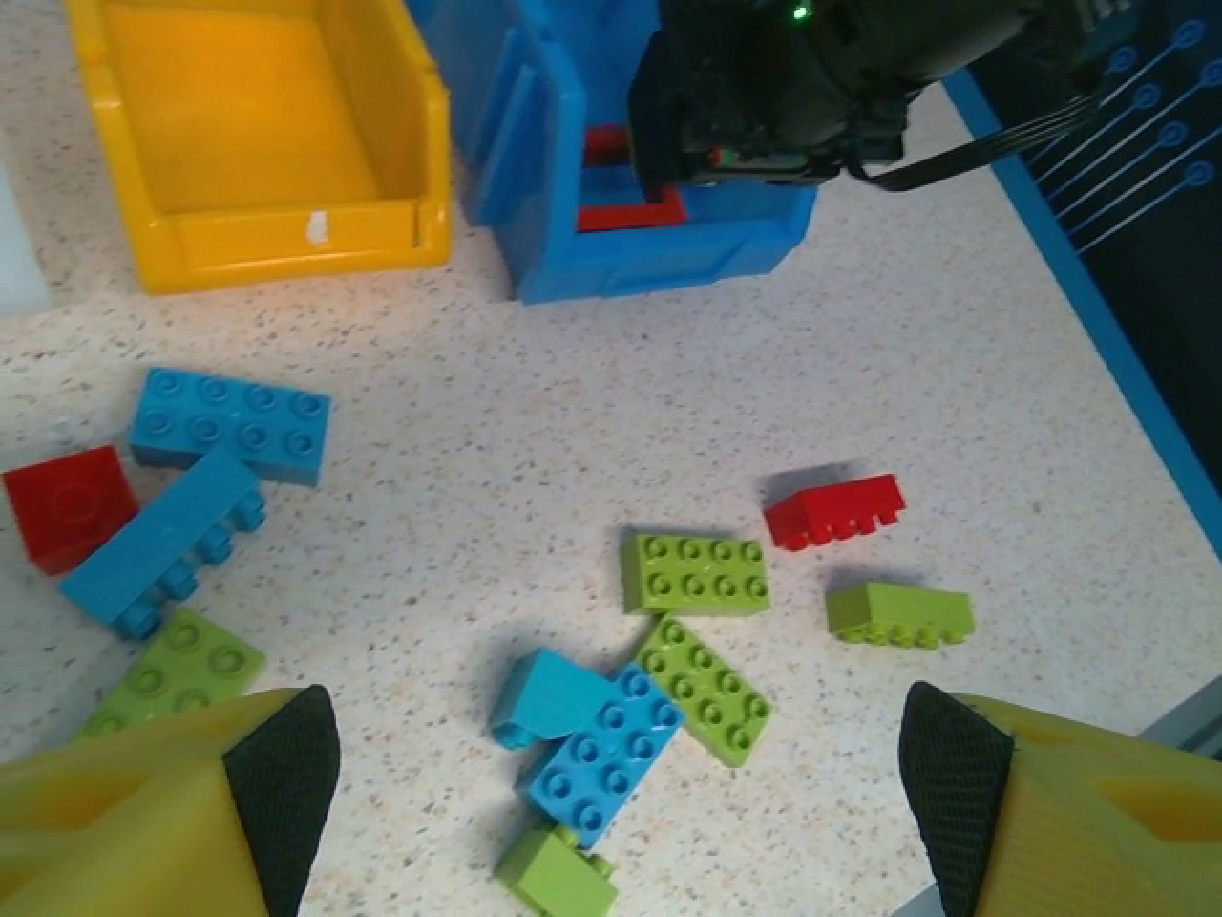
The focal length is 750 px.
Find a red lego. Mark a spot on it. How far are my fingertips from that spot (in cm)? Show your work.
Where the fingertips would meet: pixel (620, 730), depth ≈ 9.3 cm
Red lego: pixel (69, 501), depth ≈ 23.7 cm
Forward = object depth - fingertip depth = 23.7 - 9.3 = 14.4 cm
Right of the fingertips ≈ -17.6 cm
Down from the fingertips ≈ -2.0 cm
Straight-line distance = √(forward² + right² + down²) = √(14.4² + (-17.6)² + (-2.0)²) = 22.8 cm
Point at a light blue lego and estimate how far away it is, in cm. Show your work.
Position in the image: (587, 778)
Edges: (552, 818), (665, 696)
Apparent size = √((665 - 552)² + (818 - 696)²) = 166 px
Physical size ≈ 6.2 cm
Distance = focal length × physical size / apparent size = 750 × 6.2 / 166 = 28.0 cm
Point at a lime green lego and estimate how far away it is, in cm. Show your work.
Position in the image: (728, 711)
Edges: (645, 640), (756, 742)
Apparent size = √((756 - 645)² + (742 - 640)²) = 151 px
Physical size ≈ 6.2 cm
Distance = focal length × physical size / apparent size = 750 × 6.2 / 151 = 30.8 cm
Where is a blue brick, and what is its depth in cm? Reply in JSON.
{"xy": [188, 415], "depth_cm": 26.4}
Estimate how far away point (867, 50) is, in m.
0.221
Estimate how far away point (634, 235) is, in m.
0.333
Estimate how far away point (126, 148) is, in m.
0.245
